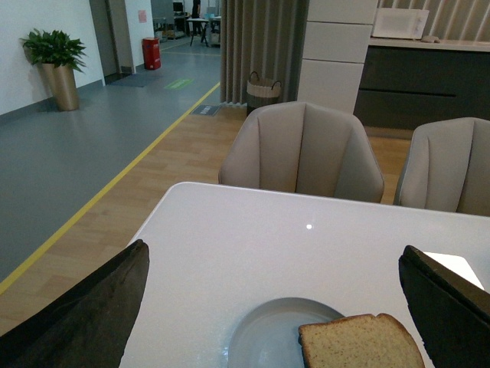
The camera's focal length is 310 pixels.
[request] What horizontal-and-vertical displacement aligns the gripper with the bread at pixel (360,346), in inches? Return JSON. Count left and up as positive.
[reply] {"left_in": -5.6, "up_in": -12.0}
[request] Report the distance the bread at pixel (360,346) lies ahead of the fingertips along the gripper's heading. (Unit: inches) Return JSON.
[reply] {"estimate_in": 6.3}
